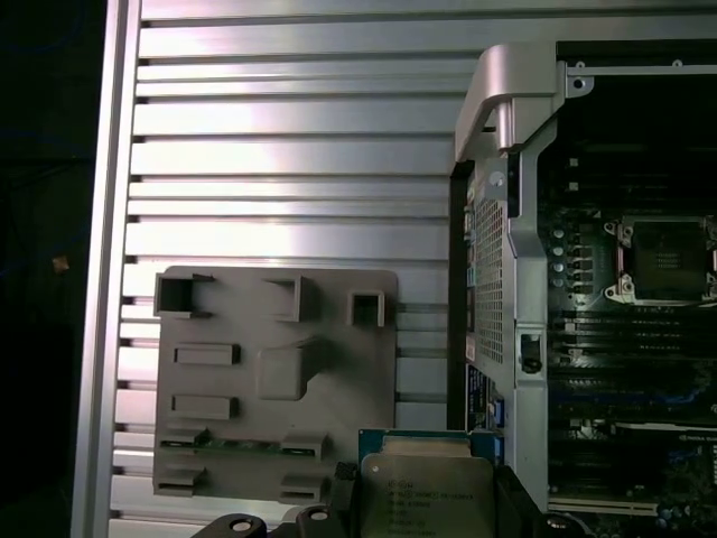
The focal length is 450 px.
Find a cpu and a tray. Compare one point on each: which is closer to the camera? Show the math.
Cpu: pixel (431, 488), depth ≈ 14.2 cm
Tray: pixel (348, 382), depth ≈ 39.0 cm
Compare the depths: 14.2 < 39.0
Closer to the camera: cpu
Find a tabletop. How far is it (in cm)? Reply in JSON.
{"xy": [292, 168], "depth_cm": 41.5}
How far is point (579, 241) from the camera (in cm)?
36.7
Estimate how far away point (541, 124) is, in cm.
23.7
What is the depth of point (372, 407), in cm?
38.8
